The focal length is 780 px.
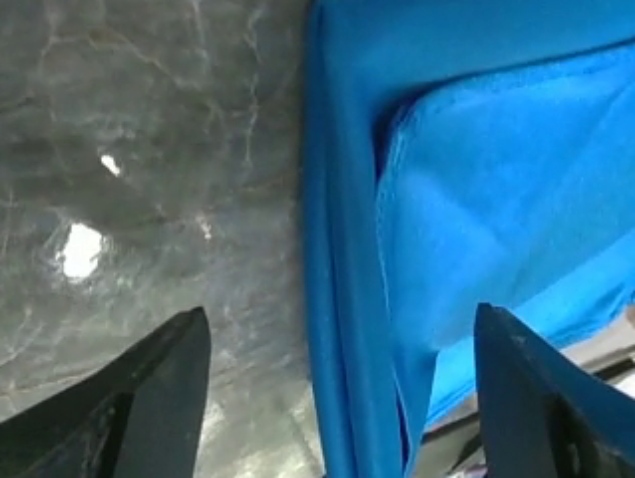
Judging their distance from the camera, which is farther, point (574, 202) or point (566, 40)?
point (574, 202)

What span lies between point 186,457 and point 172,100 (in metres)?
0.06

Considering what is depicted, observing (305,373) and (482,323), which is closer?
(482,323)

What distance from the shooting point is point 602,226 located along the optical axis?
9.01 inches

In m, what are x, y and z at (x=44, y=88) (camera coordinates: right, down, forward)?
(-0.035, -0.019, 0.101)

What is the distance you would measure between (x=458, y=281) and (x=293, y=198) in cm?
7.6

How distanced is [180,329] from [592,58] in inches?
3.54

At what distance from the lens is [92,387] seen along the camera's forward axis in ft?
0.34

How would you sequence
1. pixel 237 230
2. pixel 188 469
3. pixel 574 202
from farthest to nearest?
1. pixel 574 202
2. pixel 237 230
3. pixel 188 469

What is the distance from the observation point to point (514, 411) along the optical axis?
0.11 metres

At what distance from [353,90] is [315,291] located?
5.5cm

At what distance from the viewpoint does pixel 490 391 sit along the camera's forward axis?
0.440 feet

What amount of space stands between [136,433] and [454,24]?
0.252 ft

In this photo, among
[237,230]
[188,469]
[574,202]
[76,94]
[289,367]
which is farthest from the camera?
[289,367]

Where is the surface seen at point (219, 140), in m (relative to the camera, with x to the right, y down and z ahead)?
(-0.016, -0.016, 0.129)

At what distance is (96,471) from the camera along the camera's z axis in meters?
0.09

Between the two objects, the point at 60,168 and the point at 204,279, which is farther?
the point at 204,279

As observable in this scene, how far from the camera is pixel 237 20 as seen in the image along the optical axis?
10.9 centimetres

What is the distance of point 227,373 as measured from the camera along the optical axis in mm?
211

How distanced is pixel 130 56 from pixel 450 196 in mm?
85

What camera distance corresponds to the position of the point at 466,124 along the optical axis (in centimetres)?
14.5

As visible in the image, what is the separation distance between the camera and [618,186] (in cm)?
21.0

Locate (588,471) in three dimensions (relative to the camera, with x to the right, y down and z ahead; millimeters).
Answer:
(28, 24, 81)
